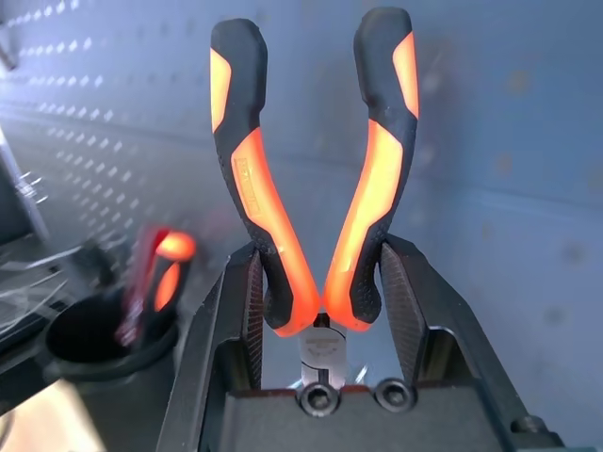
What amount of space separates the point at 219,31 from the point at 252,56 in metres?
0.01

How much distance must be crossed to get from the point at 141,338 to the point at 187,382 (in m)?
0.22

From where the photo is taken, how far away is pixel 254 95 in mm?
107

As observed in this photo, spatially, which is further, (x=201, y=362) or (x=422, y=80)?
(x=422, y=80)

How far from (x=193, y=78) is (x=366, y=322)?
20.8 cm

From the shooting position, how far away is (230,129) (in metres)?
0.11

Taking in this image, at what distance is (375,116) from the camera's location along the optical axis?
0.347 ft

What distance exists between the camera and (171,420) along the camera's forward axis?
66mm

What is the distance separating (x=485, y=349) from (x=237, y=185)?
0.08 meters

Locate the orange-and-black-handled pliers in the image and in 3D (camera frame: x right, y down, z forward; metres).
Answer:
(373,184), at (0.023, -0.012, 0.109)

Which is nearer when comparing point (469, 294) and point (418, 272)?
point (418, 272)

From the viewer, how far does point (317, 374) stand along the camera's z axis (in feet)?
0.45

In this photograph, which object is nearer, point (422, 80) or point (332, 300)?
point (332, 300)

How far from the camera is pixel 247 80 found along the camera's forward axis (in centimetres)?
10.5

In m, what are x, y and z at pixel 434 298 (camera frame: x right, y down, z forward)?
(0.033, 0.017, 0.087)

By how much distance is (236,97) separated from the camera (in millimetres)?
106

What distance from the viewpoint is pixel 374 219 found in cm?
10.9

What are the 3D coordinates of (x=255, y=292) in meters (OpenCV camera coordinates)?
(-0.011, 0.018, 0.101)
